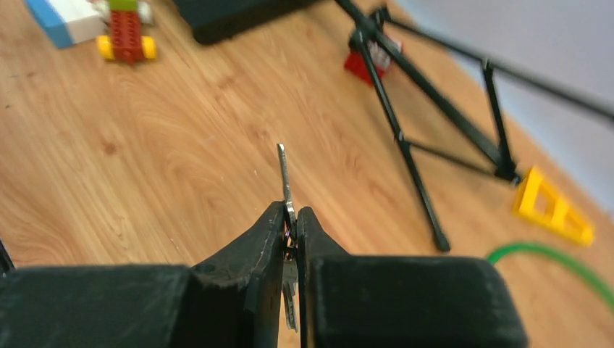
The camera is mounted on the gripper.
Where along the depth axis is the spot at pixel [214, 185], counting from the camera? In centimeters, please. 35.7 cm
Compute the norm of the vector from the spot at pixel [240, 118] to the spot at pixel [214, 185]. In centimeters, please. 10.0 cm
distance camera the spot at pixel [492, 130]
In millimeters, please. 540 mm
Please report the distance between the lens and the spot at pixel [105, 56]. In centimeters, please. 37.8 cm
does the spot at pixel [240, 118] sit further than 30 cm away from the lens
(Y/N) Y
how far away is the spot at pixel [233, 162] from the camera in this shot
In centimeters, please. 37.6 cm
